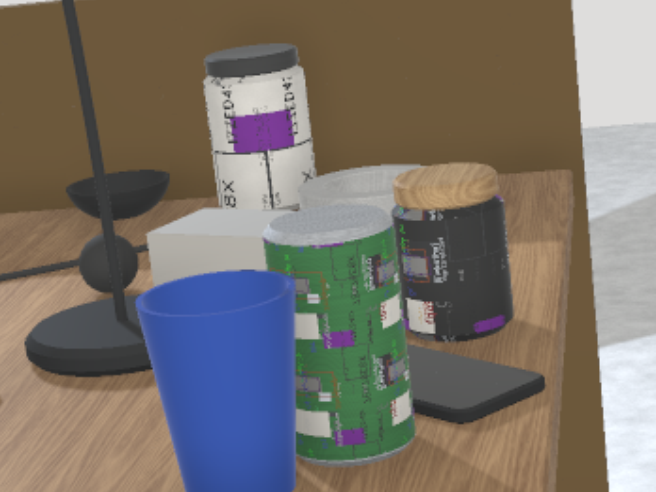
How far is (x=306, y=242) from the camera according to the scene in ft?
2.86

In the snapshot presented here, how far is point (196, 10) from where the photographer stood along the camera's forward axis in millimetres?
1531

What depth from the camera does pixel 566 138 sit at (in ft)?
4.97

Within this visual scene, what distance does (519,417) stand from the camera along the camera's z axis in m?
0.94

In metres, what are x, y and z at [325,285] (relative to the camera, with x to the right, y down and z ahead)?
(-0.001, 0.019, 0.875)

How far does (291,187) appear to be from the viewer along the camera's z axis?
57.59 inches

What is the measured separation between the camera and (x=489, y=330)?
1.08m

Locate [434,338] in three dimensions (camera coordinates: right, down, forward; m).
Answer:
(0.064, 0.056, 1.083)

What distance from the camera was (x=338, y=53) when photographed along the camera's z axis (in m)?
1.52

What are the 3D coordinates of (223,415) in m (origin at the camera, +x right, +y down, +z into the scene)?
(-0.049, 0.080, 0.843)

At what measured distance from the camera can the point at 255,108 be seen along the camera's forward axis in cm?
144.1

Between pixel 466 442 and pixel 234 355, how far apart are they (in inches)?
5.93

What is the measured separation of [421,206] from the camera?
106.3 centimetres
